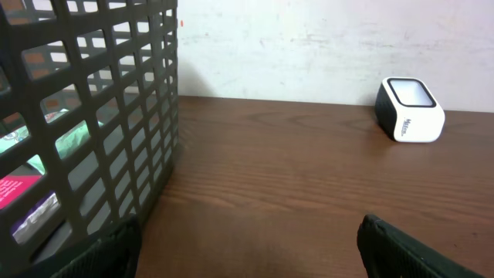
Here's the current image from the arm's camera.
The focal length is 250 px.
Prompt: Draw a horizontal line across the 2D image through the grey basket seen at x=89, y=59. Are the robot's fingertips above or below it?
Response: below

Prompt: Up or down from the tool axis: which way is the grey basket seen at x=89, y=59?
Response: up

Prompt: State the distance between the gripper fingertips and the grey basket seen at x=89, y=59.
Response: 13.3 centimeters

